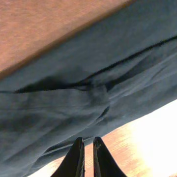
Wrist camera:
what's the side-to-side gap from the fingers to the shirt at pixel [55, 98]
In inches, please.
2 in left
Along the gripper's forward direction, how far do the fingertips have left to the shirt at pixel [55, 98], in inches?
5 in
